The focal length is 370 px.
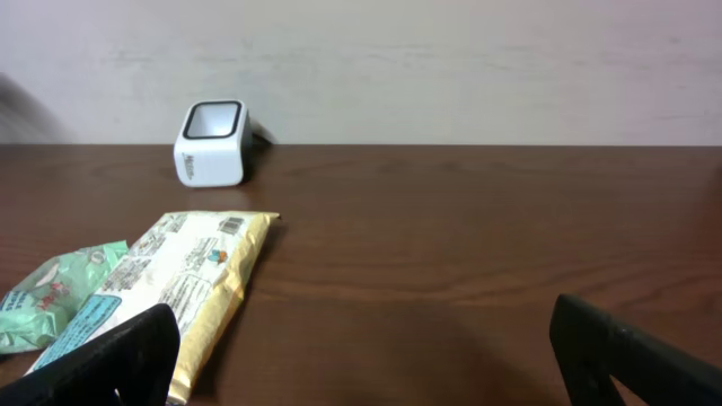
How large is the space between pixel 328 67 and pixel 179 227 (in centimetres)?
31.7

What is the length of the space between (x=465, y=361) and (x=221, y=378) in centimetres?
17.4

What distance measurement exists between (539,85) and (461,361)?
1.412 ft

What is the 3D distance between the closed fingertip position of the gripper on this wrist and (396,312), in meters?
0.218

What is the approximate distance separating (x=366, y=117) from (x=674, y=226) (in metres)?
0.407

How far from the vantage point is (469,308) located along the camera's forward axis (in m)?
0.304

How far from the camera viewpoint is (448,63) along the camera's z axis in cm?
52.1

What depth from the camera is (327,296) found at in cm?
32.1

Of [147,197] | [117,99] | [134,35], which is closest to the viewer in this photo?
[147,197]

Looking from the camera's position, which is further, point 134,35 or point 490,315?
point 134,35

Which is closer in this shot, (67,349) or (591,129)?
(67,349)

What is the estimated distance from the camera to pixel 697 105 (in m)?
0.525

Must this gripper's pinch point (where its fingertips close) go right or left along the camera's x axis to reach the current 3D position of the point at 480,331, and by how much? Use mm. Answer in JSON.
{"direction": "right", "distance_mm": 96}

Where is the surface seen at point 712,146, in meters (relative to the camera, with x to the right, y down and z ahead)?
(0.544, -0.085, 0.557)

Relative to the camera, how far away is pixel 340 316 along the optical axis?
0.302 m

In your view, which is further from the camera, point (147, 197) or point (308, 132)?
point (308, 132)

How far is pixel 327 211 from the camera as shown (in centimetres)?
43.5

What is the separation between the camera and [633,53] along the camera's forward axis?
1.622 feet

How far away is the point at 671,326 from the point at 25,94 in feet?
2.920

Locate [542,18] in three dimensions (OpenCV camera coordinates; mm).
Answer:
(244, -242, 481)

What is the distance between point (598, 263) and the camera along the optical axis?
1.129 feet

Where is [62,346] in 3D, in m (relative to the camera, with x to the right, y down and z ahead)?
(-0.200, 0.098, 0.245)

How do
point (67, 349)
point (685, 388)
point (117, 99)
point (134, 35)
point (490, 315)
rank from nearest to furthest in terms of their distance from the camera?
point (685, 388) < point (67, 349) < point (490, 315) < point (134, 35) < point (117, 99)

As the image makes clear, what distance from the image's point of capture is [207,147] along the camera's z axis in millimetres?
460

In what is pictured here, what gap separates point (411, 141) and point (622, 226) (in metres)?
0.307

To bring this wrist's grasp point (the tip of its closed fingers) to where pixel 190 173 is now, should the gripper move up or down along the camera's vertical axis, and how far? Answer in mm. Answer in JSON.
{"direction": "up", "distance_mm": 72}

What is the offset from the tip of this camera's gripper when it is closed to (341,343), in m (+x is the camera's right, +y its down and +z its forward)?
(-0.012, 0.074, 0.185)
